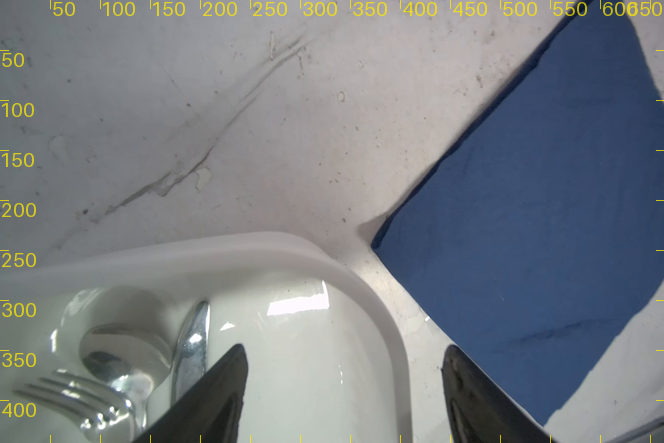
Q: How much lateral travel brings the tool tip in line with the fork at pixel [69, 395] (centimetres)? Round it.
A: left 13 centimeters
